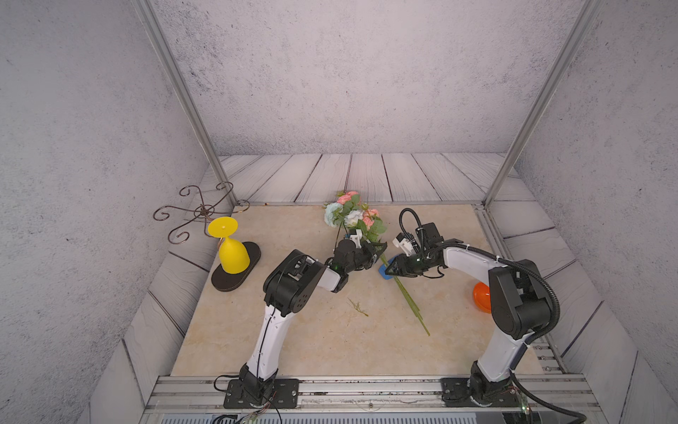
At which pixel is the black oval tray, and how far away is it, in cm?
(221, 281), 96.0 cm
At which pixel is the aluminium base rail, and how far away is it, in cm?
(374, 394), 75.9 cm
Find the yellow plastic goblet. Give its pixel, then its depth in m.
(235, 260), 0.768 m
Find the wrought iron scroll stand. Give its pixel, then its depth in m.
(202, 210), 0.769 m
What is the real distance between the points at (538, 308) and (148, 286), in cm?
92.8
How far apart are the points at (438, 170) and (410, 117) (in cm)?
29.1
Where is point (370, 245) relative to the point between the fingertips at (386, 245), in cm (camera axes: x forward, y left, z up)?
-4.2, 6.1, 0.1
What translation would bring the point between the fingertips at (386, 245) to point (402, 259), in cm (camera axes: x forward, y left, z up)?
-13.0, -2.8, -3.5
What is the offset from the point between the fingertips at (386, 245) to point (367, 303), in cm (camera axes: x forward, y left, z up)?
-4.4, 7.4, -20.0
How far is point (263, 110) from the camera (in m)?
0.946
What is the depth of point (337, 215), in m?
1.079
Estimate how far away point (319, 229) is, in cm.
113.5
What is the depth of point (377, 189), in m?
1.224
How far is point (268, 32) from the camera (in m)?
0.772
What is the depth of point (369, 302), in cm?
93.1
